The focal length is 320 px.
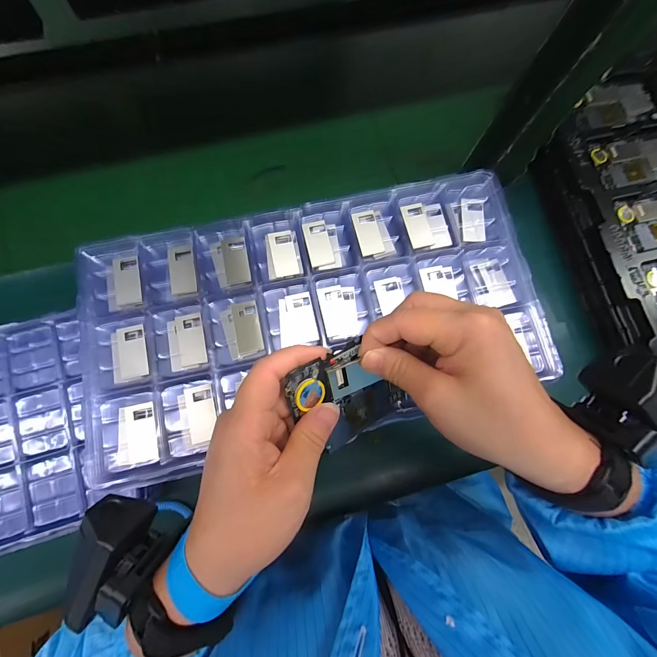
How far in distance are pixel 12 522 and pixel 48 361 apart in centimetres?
14.9

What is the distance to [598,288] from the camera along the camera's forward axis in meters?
0.386

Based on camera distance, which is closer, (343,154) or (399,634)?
(399,634)

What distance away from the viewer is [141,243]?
0.282 m

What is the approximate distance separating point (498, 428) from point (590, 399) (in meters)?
0.071

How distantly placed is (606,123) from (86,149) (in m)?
0.919

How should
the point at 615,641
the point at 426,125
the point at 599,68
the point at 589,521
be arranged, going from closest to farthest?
1. the point at 615,641
2. the point at 589,521
3. the point at 599,68
4. the point at 426,125

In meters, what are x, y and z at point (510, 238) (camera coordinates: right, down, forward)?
(0.168, -0.083, 0.295)

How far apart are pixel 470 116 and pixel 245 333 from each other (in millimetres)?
460

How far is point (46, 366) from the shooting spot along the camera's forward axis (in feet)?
1.043

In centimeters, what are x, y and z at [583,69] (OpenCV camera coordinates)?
(20.7, -21.0, 25.9)

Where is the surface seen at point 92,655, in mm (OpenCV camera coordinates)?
(-133, 184, 180)

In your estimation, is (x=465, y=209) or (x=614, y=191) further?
(x=614, y=191)

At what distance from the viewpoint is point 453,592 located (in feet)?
0.590

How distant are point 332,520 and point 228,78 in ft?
2.371

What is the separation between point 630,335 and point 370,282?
31.9 cm

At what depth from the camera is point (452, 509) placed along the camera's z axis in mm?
296

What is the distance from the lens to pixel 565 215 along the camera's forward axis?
402 millimetres

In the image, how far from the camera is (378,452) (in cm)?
36.7

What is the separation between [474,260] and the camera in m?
0.298

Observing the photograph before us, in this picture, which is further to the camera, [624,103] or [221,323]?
[624,103]

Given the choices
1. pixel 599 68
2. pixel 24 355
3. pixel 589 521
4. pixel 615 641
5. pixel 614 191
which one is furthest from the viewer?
pixel 614 191

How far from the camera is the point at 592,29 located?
23.4 centimetres
